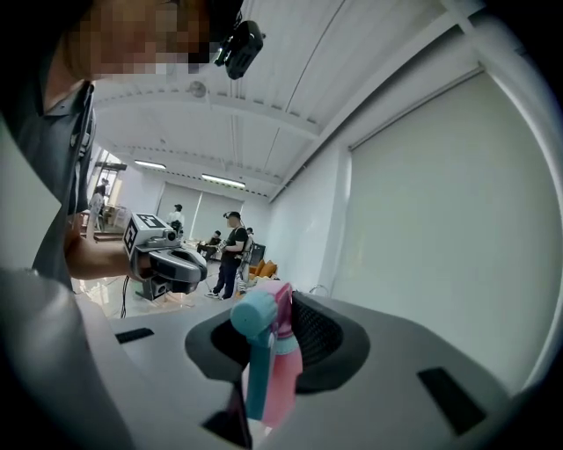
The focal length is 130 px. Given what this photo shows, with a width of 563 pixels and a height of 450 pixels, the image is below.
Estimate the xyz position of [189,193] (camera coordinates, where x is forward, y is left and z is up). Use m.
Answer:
(3.569, 2.882, 0.946)

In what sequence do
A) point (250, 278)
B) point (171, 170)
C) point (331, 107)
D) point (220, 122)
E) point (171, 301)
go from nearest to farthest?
point (331, 107), point (171, 301), point (220, 122), point (250, 278), point (171, 170)

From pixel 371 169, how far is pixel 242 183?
2777 mm

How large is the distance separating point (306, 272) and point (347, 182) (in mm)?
1082

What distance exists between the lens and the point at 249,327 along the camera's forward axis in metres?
0.062

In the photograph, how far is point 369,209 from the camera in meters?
1.022

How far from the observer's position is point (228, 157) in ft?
8.550

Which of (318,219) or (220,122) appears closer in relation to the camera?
(318,219)

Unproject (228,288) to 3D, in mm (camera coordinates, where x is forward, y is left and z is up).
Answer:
(1884, 855, -1018)

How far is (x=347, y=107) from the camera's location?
967mm

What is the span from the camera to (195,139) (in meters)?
2.037

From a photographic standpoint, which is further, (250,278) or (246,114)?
(250,278)

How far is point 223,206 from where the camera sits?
385.7 centimetres

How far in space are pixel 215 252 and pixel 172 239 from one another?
13.743 ft

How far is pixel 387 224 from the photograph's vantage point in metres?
0.824

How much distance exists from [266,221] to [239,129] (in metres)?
2.723

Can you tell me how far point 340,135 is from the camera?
4.358 feet

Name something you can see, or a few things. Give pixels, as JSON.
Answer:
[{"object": "bottle", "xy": [284, 387]}]
